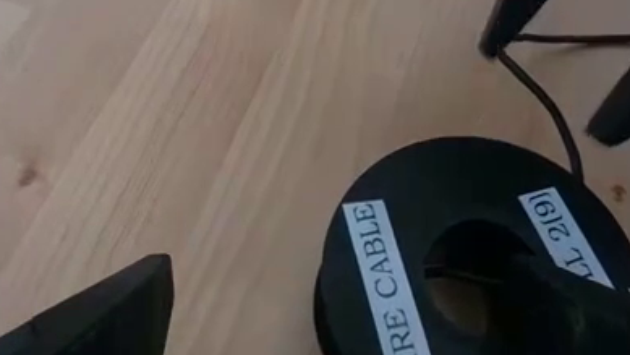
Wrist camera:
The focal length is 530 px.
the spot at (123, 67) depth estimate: 173 millimeters
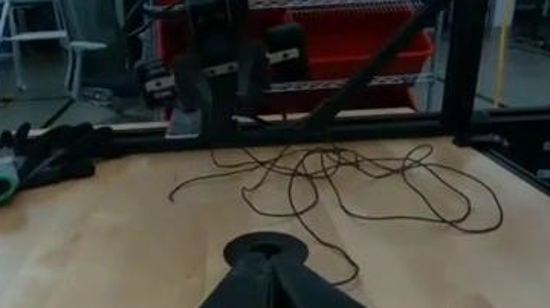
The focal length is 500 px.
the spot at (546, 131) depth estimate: 813 millimeters
